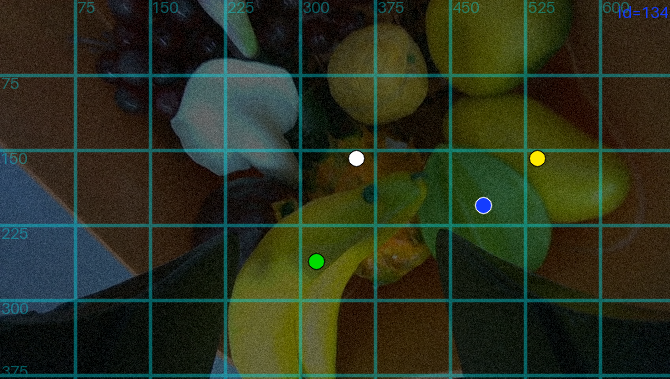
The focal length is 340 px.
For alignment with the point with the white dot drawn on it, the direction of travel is right.
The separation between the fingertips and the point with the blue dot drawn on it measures 0.079 metres.
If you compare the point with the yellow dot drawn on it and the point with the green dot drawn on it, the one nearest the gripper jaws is the point with the green dot drawn on it.
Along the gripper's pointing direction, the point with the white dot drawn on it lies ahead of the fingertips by 0.070 metres.
